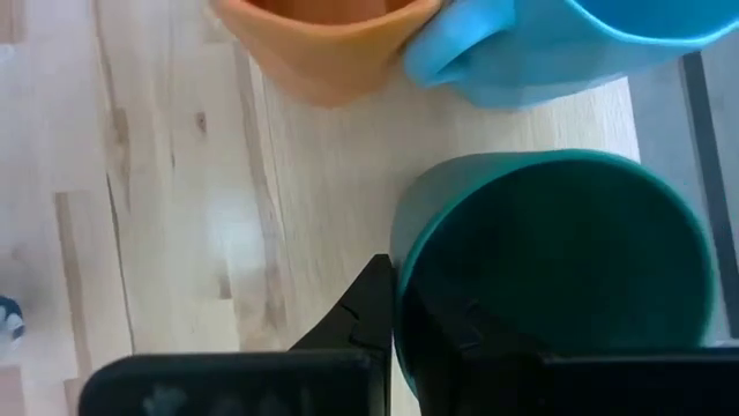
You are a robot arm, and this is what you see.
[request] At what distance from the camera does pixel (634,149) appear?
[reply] around 0.203 meters
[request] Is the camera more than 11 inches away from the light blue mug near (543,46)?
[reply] no
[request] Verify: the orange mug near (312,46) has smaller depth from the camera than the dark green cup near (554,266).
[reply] yes
